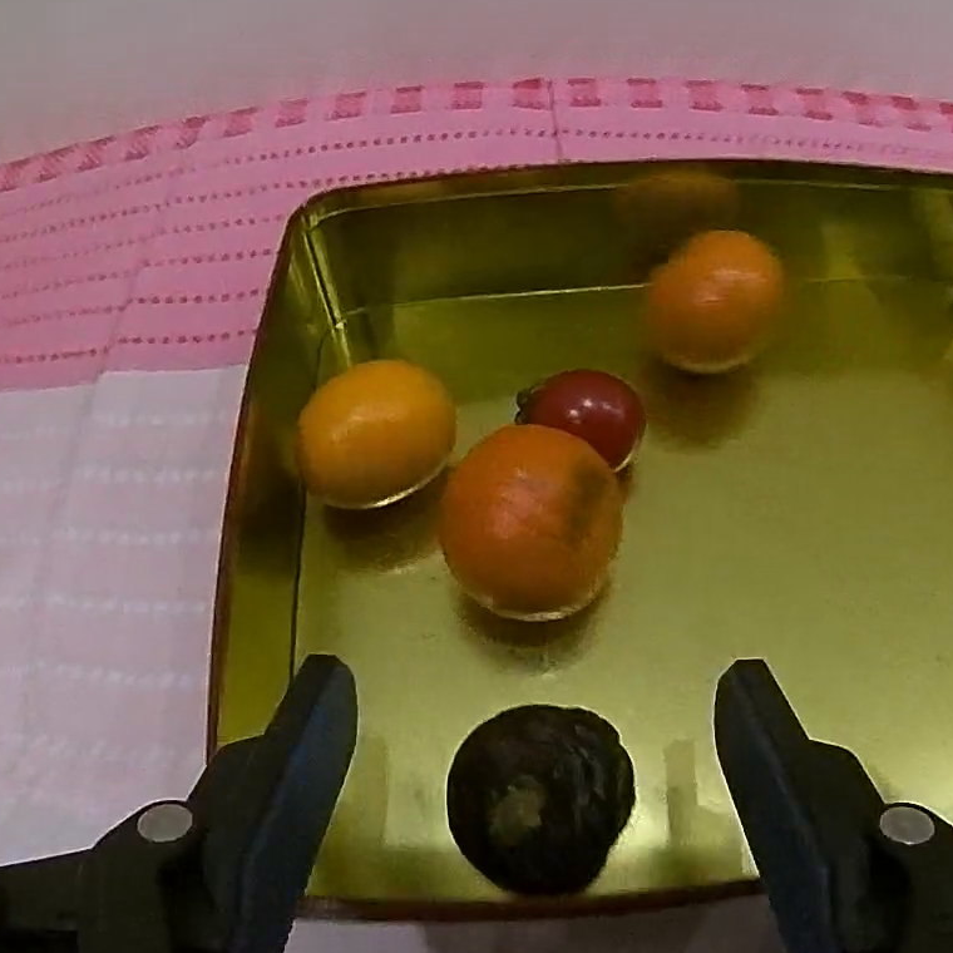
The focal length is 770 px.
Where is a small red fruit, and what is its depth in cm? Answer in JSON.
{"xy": [587, 413], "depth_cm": 18.5}
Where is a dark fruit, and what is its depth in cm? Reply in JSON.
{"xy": [541, 795], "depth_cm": 13.2}
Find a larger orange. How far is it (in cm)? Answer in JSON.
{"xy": [531, 519], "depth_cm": 15.4}
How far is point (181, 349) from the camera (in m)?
0.233
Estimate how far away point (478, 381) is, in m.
0.220
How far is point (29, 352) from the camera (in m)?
0.236
